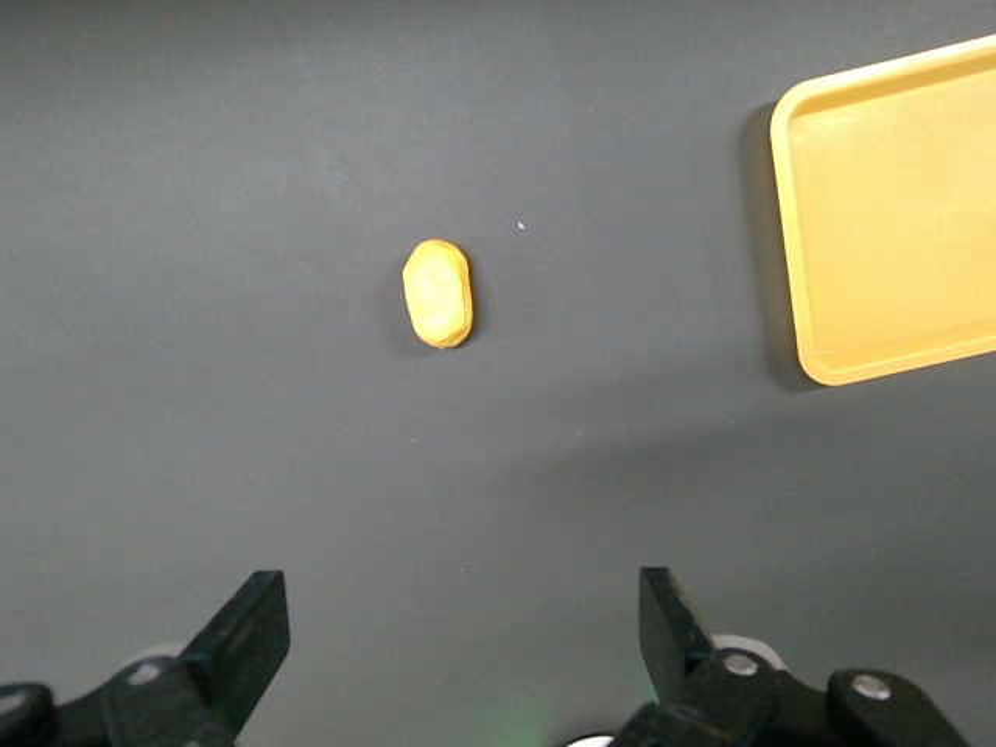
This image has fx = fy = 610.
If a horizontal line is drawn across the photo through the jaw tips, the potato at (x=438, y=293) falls above it.
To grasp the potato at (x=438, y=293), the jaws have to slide left.
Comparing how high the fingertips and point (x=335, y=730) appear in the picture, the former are higher.
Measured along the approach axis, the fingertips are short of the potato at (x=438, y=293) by 35.0 centimeters.
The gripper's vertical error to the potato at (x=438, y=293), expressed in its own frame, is 10.4 centimeters up.
